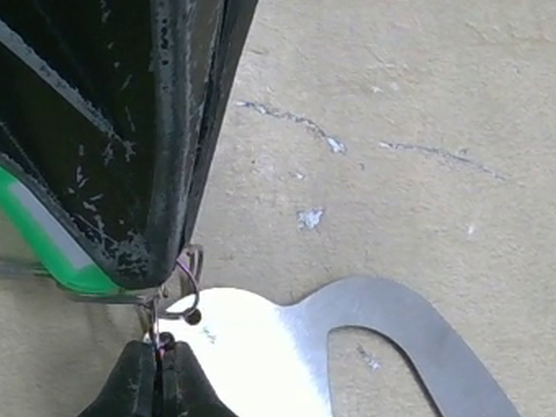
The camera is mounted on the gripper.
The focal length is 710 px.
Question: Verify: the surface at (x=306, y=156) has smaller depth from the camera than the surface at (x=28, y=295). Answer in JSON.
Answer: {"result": false}

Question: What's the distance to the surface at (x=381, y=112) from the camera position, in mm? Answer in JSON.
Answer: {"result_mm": 193}

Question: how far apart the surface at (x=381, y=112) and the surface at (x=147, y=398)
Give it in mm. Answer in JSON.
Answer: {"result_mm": 112}

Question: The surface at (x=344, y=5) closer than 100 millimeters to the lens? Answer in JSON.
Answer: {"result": false}

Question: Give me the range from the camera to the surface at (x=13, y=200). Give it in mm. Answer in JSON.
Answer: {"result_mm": 143}

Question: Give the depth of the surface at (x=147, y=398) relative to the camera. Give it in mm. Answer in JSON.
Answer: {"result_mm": 105}

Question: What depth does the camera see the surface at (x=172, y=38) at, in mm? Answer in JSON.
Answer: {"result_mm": 82}

